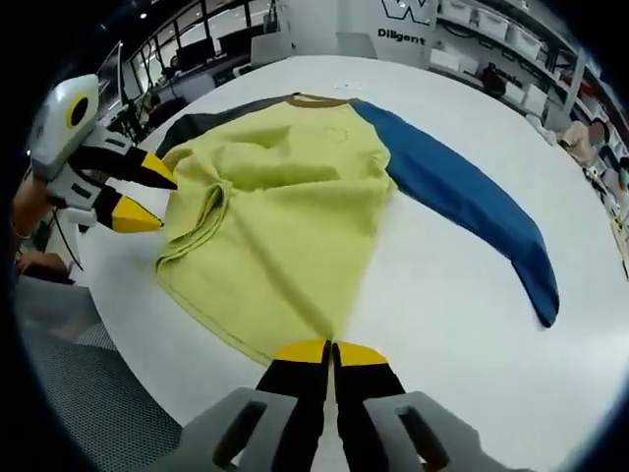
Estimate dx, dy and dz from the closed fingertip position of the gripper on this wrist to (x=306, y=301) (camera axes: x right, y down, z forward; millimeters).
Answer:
(-25, -19, 6)

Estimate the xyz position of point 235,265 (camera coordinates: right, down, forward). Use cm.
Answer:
(-7.1, 1.5, 15.1)

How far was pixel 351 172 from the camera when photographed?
18.4cm

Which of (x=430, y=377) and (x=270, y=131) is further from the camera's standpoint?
(x=270, y=131)

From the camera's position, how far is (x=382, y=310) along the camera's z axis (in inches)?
5.29

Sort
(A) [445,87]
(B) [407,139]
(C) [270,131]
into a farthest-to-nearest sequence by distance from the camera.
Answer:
(A) [445,87] > (B) [407,139] > (C) [270,131]

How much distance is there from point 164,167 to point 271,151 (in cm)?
11.3

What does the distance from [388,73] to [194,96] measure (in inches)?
82.93

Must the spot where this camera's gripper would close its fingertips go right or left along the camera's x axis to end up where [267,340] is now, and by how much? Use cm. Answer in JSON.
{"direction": "left", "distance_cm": 5.0}

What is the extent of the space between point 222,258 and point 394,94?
44.7cm

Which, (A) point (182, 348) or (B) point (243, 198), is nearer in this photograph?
(A) point (182, 348)

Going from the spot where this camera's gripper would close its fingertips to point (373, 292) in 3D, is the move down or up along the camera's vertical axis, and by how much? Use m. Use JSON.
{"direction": "up", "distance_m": 0.023}

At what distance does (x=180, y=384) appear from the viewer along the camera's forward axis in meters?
0.103

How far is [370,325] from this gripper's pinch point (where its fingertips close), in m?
0.018

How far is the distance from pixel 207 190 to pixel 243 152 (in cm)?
5.3

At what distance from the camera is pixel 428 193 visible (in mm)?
184

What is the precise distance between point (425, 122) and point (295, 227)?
0.291 meters

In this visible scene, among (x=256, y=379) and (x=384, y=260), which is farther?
(x=384, y=260)

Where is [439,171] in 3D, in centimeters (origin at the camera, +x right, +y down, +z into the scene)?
(12.8, -8.4, 19.8)

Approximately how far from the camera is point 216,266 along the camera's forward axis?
150mm

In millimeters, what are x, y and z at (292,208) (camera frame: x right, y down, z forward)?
(-29, -31, 171)

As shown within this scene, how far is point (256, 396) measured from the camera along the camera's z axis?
2.14 inches

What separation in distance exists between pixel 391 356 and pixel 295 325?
0.221 ft

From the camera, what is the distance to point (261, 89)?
384mm

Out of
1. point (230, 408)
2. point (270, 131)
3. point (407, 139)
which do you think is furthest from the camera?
point (407, 139)

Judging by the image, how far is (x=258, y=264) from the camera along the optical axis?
0.499 feet

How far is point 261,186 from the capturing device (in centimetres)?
18.5
